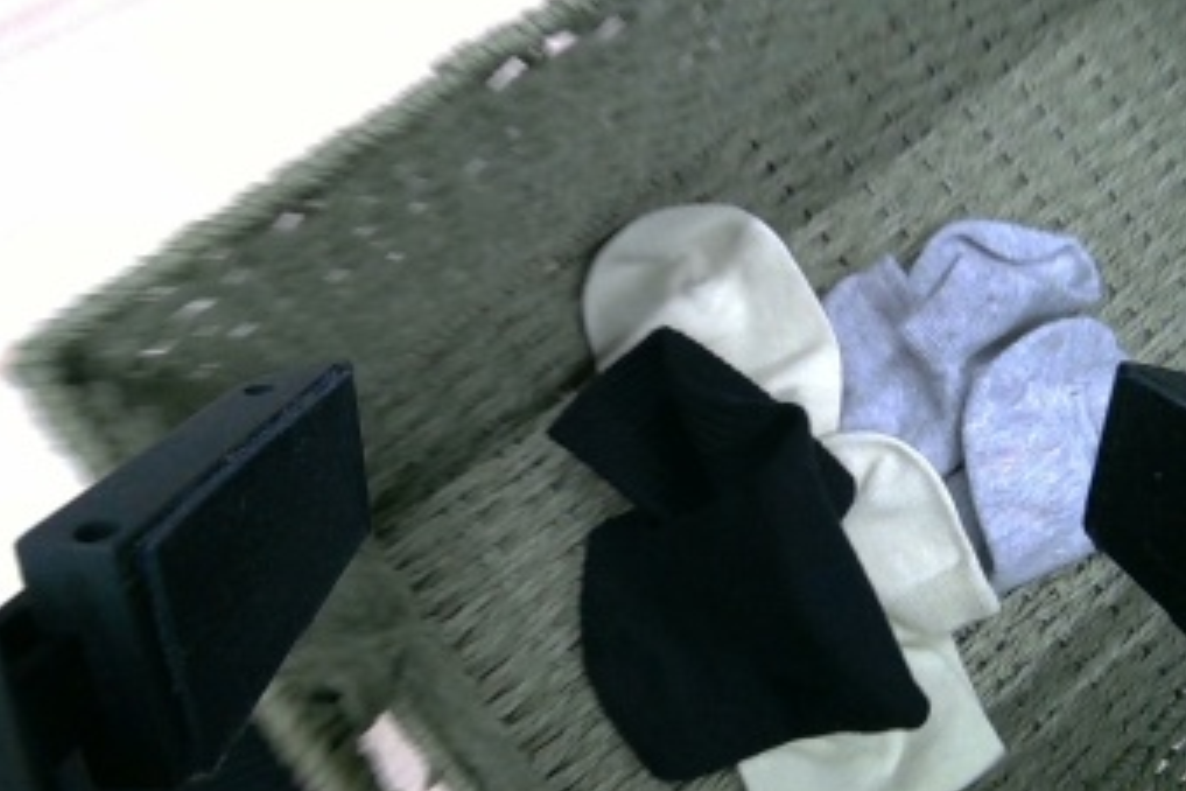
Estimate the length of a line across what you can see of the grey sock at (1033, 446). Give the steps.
Real span ≈ 8.3 cm
Edge pixels: (1011, 584), (1054, 322)
Span in the image = √((1054 - 1011)² + (584 - 322)²) = 266 px
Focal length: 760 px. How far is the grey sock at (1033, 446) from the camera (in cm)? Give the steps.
Depth = focal length · real span / span in the image = 760 · 8.3 / 266 = 23.7 cm
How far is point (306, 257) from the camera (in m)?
0.163
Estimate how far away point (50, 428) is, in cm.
13.2
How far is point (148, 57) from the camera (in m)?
0.267
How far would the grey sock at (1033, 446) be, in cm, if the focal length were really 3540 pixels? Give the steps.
Depth = focal length · real span / span in the image = 3540 · 8.3 / 266 = 110.5 cm
